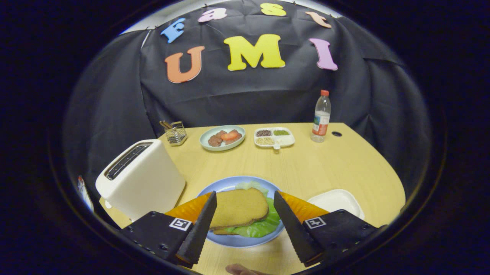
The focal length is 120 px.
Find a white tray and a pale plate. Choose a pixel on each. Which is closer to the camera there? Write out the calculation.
White tray: at (283, 140), depth ≈ 46.2 cm
Pale plate: at (227, 128), depth ≈ 60.5 cm
Compare the depths: 46.2 < 60.5
Answer: white tray
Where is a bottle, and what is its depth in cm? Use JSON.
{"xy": [322, 109], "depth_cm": 38.0}
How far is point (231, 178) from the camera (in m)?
0.282
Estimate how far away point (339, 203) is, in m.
0.180
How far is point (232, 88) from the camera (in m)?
0.700
